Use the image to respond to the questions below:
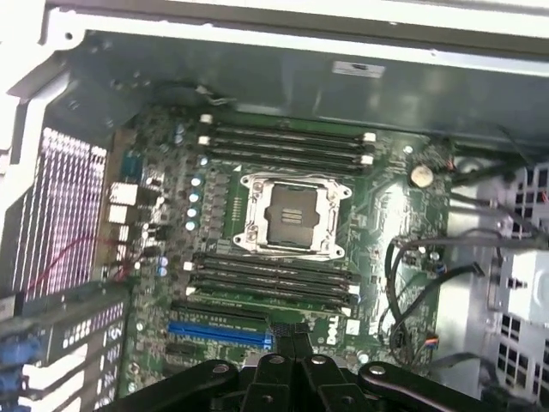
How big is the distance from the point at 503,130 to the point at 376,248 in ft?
0.463

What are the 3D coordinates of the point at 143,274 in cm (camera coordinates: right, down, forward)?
(-12.4, 6.1, 32.0)

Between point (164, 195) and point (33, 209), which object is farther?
point (164, 195)

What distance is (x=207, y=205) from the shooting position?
1.047 feet

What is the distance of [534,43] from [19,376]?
1.128 ft

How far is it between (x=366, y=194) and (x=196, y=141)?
16.8cm

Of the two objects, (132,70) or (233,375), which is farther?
(132,70)

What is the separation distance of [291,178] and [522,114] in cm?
18.0

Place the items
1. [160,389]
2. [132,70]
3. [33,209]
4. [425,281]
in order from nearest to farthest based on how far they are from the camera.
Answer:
[160,389], [33,209], [132,70], [425,281]

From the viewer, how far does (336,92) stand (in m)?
0.248

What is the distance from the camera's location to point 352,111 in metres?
0.284

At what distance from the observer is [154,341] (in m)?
0.318

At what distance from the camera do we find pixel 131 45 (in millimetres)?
194

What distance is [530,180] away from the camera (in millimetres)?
298

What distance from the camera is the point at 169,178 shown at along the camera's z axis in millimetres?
322

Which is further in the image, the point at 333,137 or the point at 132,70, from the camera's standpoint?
the point at 333,137

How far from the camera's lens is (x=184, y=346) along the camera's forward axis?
314 millimetres

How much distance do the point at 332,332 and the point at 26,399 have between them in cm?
23.2

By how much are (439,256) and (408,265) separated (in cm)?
3.0

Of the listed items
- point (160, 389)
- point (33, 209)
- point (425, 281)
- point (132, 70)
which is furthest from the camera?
point (425, 281)

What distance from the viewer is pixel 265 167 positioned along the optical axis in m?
0.318

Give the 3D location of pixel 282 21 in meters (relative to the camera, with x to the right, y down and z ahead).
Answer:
(0.004, -0.095, 0.170)

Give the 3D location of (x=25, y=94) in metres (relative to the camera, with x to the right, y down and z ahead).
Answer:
(-0.138, -0.064, 0.186)
